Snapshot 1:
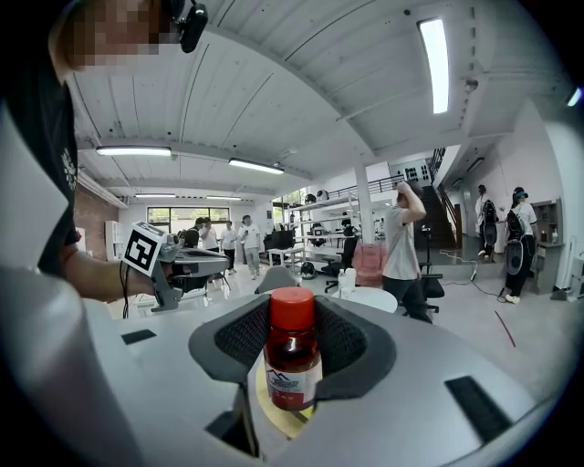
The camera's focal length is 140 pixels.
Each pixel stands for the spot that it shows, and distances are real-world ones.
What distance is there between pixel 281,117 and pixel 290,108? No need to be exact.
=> Around 0.2 meters
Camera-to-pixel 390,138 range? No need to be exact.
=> Around 2.1 meters
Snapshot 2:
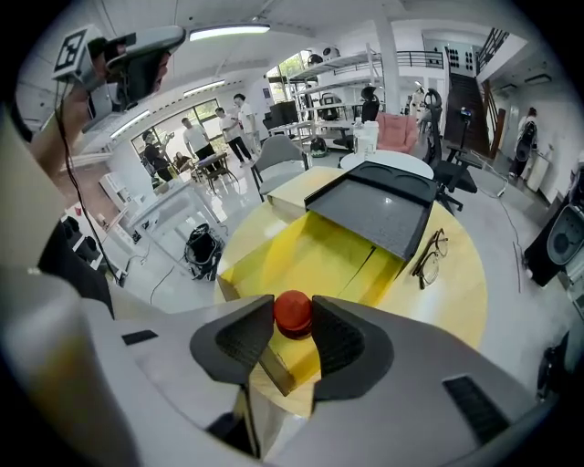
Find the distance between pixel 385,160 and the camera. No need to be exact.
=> Around 0.7 meters
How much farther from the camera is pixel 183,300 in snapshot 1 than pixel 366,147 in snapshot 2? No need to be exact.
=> 0.4 meters
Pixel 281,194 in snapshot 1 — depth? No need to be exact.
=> Around 5.1 meters
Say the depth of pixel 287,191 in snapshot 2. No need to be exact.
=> Around 0.4 meters
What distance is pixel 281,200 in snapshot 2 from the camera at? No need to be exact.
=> Around 0.4 meters
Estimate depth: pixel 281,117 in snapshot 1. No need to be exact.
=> Around 1.7 meters
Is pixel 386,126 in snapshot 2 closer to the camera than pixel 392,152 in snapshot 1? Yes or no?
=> Yes
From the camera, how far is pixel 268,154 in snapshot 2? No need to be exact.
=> Around 1.3 meters
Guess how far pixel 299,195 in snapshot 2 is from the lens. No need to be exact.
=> Around 0.3 meters
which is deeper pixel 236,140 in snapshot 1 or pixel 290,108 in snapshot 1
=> Pixel 236,140 in snapshot 1
